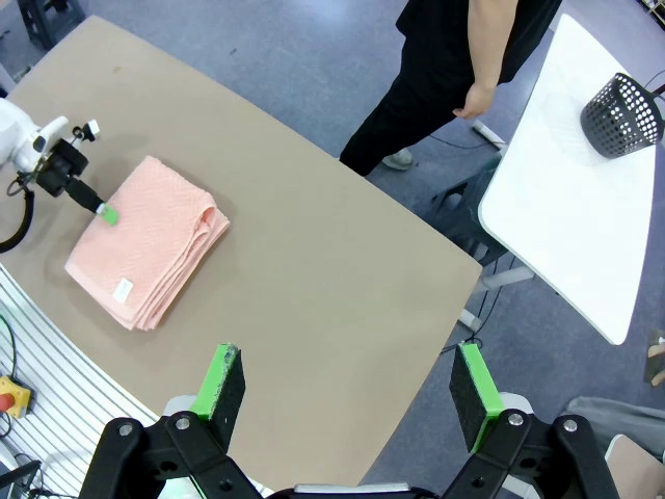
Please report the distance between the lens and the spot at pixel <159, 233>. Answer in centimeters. It's 59.5 cm away.
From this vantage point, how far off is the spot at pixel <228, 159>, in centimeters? Somewhere near 70.3 cm.
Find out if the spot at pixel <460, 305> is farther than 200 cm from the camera no
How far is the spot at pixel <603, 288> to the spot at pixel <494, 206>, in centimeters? My estimate is 41.8 cm.
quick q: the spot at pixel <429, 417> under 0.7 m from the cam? no
